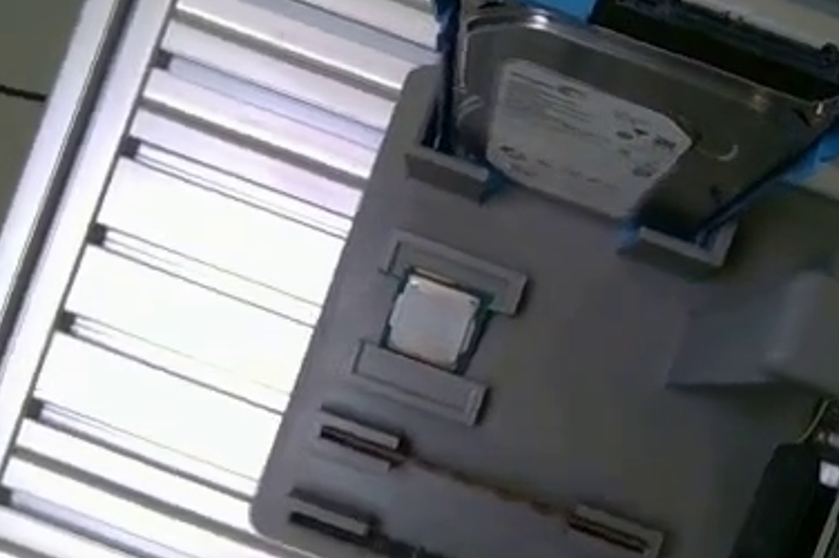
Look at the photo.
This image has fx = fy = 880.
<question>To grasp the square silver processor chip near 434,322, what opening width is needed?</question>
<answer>3.5 centimeters.</answer>
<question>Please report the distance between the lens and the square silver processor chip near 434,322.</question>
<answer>35.3 centimeters.</answer>
